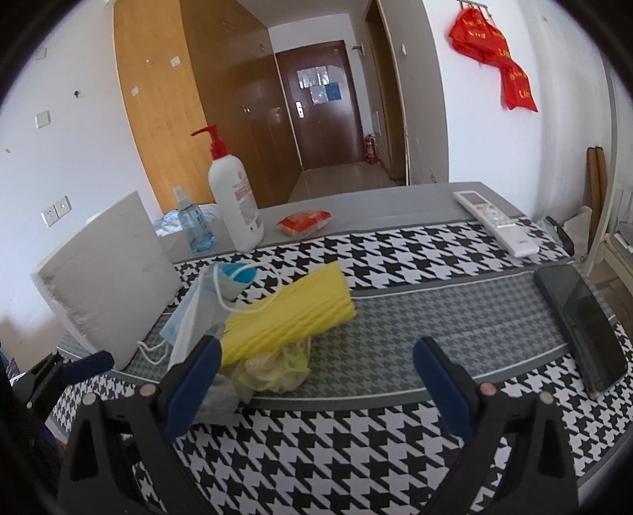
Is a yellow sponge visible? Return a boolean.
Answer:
true
